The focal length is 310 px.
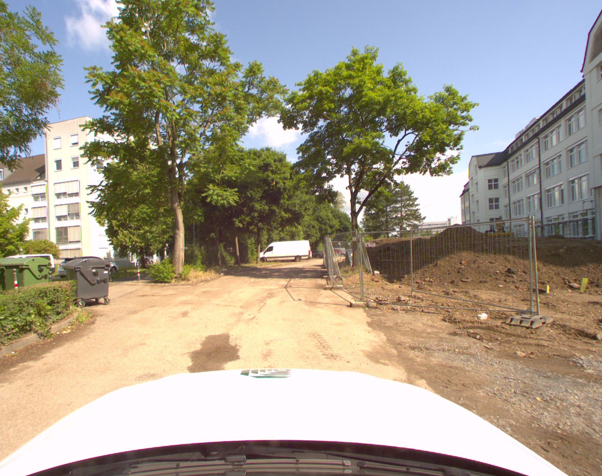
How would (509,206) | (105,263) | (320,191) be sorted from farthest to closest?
(509,206) > (320,191) > (105,263)

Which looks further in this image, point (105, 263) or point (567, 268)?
point (567, 268)

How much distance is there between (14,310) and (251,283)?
10.0 m

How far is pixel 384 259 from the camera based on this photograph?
64.9ft

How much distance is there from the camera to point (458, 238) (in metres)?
13.8

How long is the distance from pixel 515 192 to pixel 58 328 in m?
72.3

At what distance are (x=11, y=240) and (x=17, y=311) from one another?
32404mm

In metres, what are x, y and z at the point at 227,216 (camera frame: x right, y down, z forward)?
(-6.49, -1.80, 25.93)

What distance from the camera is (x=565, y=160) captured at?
44.4m

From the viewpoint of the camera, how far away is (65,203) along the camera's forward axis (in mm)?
39169

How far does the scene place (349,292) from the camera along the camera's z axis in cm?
1057

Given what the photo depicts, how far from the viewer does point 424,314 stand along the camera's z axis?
7243 mm

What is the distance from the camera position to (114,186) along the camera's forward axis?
50.2 ft

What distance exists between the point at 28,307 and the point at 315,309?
6004mm

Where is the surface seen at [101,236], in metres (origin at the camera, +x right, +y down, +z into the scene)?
(-27.87, -0.20, 39.83)

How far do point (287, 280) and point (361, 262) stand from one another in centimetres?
462

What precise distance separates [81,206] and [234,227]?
86.5 feet

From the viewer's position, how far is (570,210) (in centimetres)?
4364

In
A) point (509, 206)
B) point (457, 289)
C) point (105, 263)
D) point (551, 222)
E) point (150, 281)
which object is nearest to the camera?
point (105, 263)

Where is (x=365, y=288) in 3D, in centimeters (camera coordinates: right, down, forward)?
(220, 179, 1134)

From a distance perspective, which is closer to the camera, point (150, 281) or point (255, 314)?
point (255, 314)

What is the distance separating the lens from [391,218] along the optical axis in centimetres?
7431

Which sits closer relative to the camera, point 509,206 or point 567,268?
point 567,268
